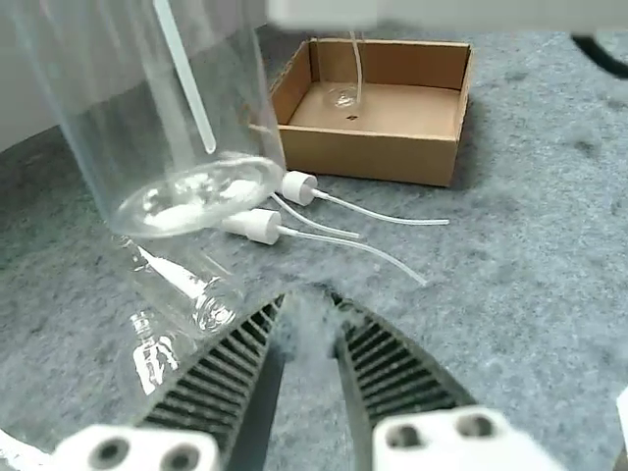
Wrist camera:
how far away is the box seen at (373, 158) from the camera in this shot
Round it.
about 32 centimeters

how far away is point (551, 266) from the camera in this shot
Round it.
about 27 centimeters

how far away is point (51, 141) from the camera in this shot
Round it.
about 43 centimeters

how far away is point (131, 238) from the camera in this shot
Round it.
about 32 centimeters

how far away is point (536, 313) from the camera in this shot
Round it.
about 25 centimeters

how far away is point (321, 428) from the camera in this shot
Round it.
about 22 centimeters

